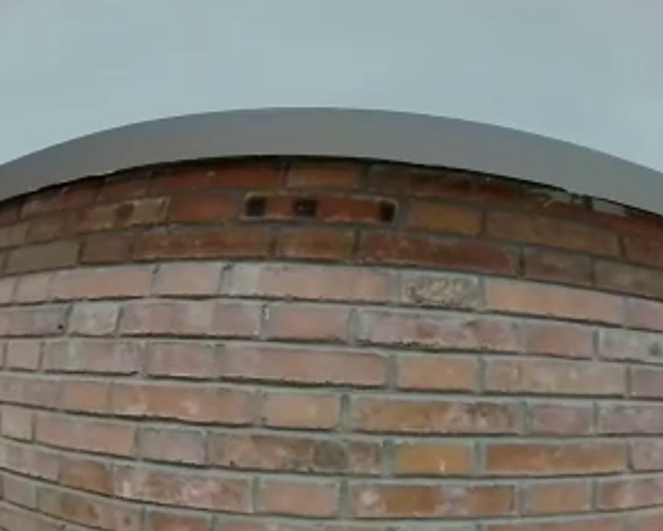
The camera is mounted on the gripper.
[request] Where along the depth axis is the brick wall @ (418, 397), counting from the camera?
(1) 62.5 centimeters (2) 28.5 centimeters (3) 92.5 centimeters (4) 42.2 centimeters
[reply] 4
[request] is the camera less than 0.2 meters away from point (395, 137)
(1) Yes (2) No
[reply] 2
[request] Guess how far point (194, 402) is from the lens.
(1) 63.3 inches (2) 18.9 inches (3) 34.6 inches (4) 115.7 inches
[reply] 2
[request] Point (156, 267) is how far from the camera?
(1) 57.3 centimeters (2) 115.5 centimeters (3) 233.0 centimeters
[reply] 1
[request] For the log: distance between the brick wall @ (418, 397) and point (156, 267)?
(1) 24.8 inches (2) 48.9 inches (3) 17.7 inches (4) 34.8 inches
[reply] 3
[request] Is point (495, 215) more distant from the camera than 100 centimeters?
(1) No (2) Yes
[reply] 1
